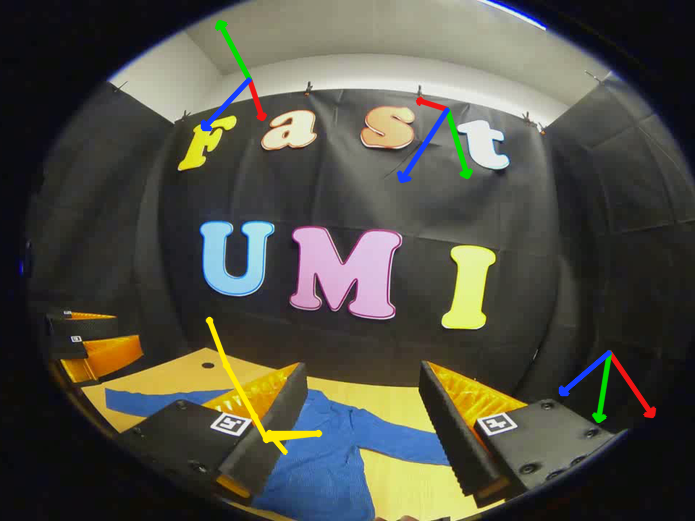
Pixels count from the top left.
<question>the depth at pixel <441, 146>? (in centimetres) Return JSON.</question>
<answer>{"result_cm": 71.1}</answer>
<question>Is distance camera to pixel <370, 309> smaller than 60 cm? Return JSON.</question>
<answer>{"result": false}</answer>
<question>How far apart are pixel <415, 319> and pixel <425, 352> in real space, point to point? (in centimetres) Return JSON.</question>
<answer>{"result_cm": 14.5}</answer>
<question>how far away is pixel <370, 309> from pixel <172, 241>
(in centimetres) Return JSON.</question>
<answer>{"result_cm": 97.5}</answer>
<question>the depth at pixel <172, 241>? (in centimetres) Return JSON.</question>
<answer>{"result_cm": 88.5}</answer>
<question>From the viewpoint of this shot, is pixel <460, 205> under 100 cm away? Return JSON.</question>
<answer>{"result": true}</answer>
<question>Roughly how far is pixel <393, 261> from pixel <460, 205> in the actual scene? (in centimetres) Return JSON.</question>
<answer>{"result_cm": 31.4}</answer>
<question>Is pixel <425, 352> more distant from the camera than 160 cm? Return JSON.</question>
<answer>{"result": false}</answer>
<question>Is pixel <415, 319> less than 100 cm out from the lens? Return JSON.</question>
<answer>{"result": true}</answer>
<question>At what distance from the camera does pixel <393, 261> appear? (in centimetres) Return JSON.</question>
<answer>{"result_cm": 70.4}</answer>
